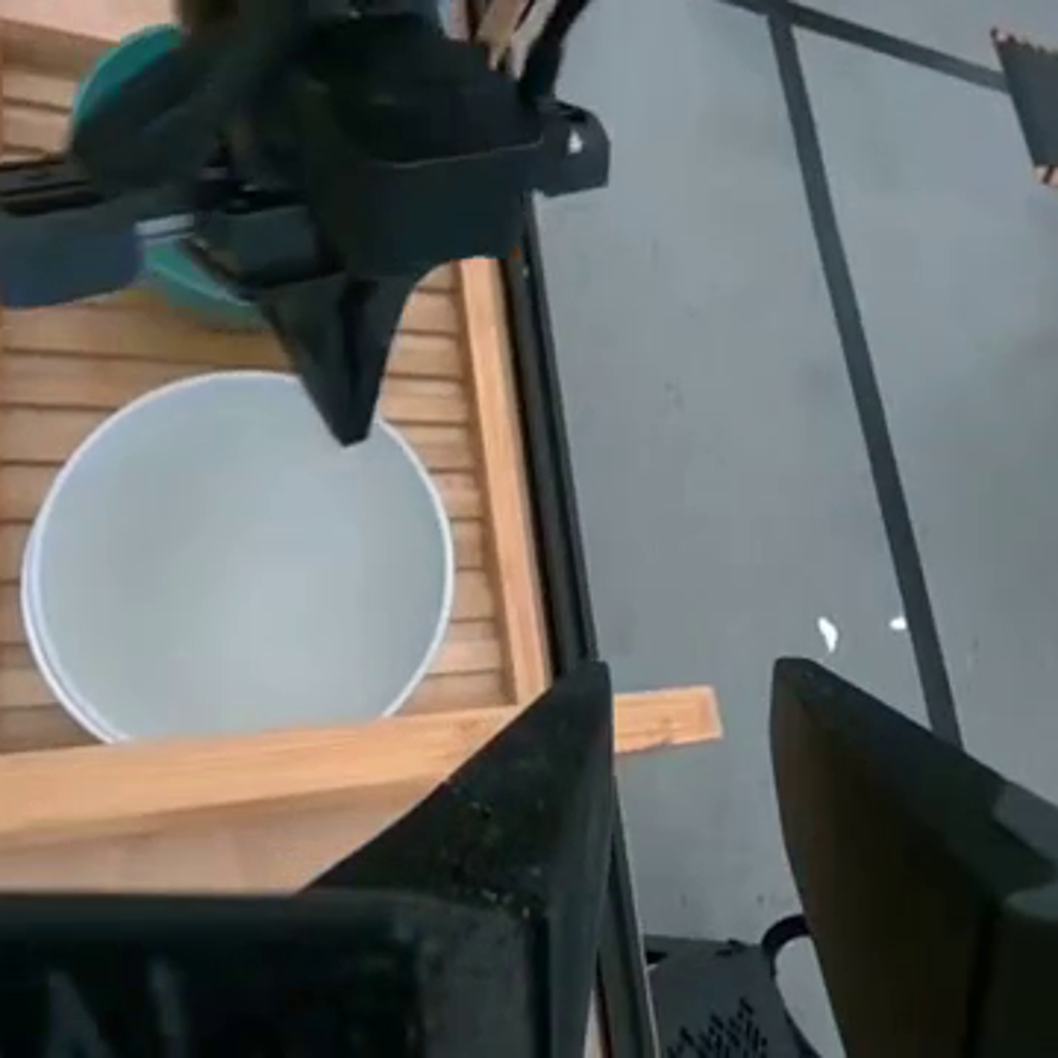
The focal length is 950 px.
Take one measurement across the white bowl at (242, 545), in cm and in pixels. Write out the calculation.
True size ≈ 15.2 cm
Edge pixels: (25, 566), (450, 538)
Apparent size = √((450 − 25)² + (566 − 538)²) = 426 px
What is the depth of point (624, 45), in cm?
190.7
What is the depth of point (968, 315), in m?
2.135
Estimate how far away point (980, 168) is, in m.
2.328
